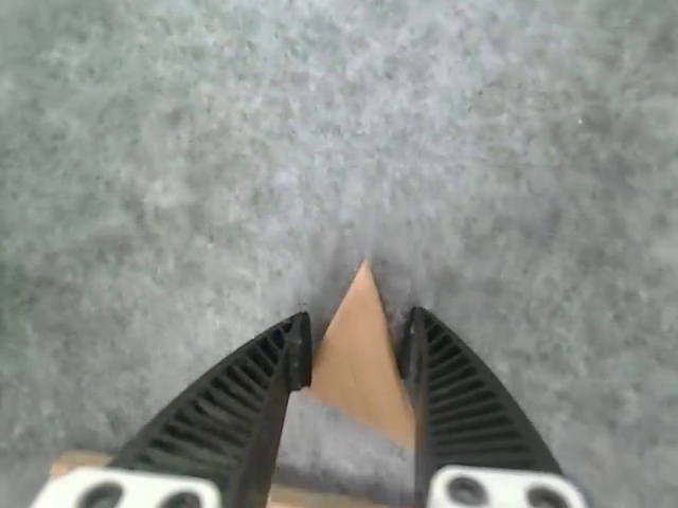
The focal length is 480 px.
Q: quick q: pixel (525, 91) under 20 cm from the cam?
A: Yes
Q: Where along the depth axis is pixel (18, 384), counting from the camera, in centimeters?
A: I'd estimate 12.9 cm.
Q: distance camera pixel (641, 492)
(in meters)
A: Its depth is about 0.123 m.
